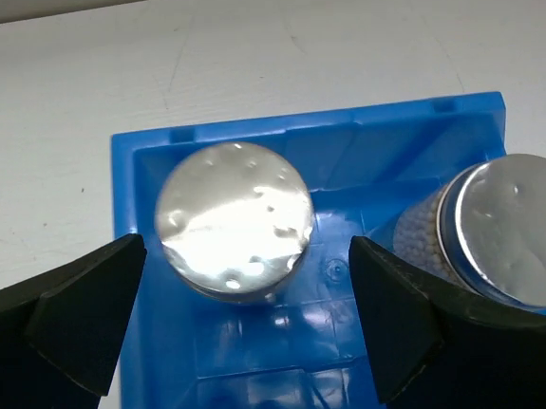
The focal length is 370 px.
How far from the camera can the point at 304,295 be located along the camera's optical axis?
27.2 cm

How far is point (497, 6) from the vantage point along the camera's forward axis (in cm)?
34.3

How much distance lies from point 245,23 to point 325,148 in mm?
186

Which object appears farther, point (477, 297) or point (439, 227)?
point (439, 227)

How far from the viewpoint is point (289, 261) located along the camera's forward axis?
131mm

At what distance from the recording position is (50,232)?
28.0 centimetres

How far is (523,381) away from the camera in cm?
5.6

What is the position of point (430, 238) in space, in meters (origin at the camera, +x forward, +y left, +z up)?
(0.154, -0.064, -0.014)

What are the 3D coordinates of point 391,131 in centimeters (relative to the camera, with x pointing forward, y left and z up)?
(20.1, -6.3, 3.9)

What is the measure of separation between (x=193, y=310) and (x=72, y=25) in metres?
0.276

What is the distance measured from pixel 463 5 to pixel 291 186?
316 mm

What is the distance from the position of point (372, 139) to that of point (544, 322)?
155mm

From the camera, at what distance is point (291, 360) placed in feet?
0.855

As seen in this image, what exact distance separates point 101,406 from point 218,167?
216mm

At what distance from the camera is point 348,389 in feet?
0.845

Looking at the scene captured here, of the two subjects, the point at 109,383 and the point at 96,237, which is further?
the point at 96,237

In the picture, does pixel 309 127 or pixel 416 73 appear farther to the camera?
pixel 416 73

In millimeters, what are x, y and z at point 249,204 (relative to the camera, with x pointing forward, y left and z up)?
(137, 9, 0)

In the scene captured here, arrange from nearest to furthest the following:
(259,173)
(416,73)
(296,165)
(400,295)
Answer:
(400,295) → (259,173) → (296,165) → (416,73)

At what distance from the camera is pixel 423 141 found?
22.1 cm

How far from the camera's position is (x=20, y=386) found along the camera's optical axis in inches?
2.92

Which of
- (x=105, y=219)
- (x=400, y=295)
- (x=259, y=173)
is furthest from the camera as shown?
(x=105, y=219)

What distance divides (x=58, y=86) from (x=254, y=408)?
301mm
